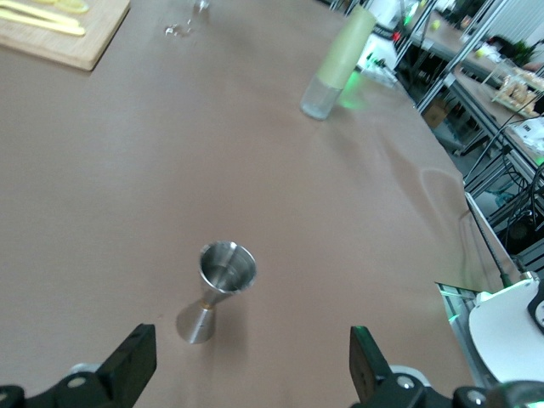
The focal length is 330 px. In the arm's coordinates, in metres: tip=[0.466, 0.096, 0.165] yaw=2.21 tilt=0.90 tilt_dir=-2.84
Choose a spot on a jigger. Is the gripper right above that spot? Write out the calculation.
Jigger: at (227, 265)
Spot straight below the gripper: below the picture
Offset right in the picture ≈ 0.003 m
Offset up in the picture ≈ 0.096 m
Picture right, in the arm's axes = (cos(yaw), sin(yaw)) = (cos(2.21), sin(2.21)) = (-0.597, 0.803)
Picture up, in the arm's axes = (-sin(yaw), cos(yaw)) = (-0.803, -0.597)
Move = offset right · picture right + offset up · picture up = 0.003 · (-0.597, 0.803) + 0.096 · (-0.803, -0.597) = (-0.079, -0.055) m
Target = tip + move = (0.466, 0.096) + (-0.079, -0.055) = (0.387, 0.041) m
Distance to move = √((-0.079)² + (-0.055)²) = 0.096 m
Lined up (within 0.02 m)? 0.096 ≥ 0.02, so no
